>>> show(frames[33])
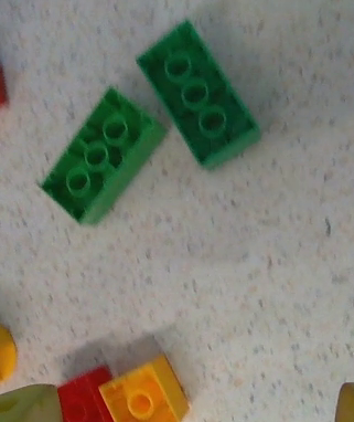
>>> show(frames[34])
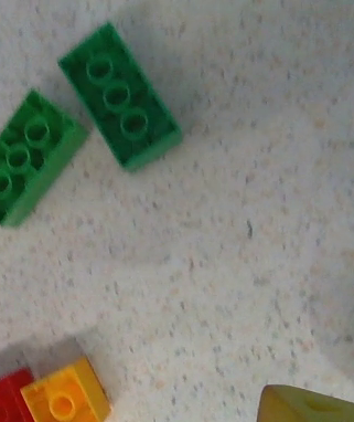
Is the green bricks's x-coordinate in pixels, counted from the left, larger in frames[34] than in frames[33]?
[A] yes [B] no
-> [B]
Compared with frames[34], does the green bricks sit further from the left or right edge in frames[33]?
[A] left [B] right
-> [A]
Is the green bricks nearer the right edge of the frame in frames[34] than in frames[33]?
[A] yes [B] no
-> [B]
